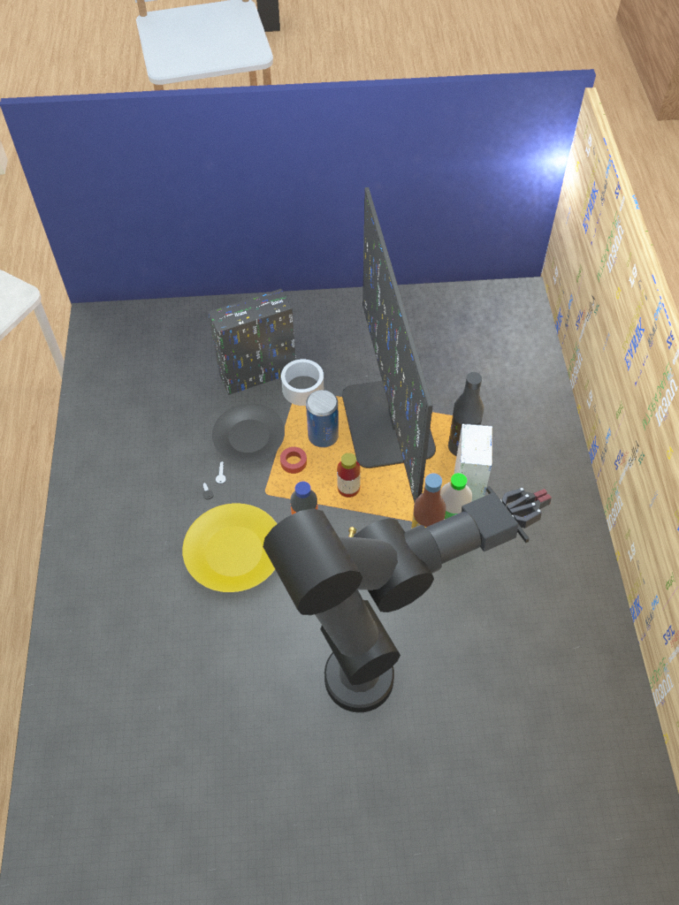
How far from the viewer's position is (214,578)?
5.906 ft

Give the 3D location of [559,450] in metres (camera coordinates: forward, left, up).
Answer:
(1.972, -0.464, 0.005)

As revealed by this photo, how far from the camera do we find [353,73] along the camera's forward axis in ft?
13.016

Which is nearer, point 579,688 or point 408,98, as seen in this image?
point 579,688

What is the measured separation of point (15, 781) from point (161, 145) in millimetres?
1242

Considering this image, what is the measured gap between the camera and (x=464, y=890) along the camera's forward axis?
4.912 ft

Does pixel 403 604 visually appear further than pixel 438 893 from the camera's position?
No

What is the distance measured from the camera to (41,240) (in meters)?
3.414

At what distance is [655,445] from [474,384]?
0.361m

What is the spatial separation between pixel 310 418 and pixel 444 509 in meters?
0.355

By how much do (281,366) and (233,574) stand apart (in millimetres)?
498

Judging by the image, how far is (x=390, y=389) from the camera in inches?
74.12

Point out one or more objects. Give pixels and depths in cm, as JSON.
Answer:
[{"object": "bottle", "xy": [348, 475], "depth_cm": 184.6}, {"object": "monitor", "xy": [395, 373], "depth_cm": 178.9}]

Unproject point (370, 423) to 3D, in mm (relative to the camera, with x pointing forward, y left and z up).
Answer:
(2002, -67, 62)

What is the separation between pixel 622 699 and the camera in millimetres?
1670

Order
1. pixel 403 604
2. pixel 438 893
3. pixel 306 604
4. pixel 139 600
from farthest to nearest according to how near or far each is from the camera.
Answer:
1. pixel 139 600
2. pixel 438 893
3. pixel 403 604
4. pixel 306 604

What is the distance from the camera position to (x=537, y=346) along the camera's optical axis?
213.4 centimetres

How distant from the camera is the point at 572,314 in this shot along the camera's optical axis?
2025mm
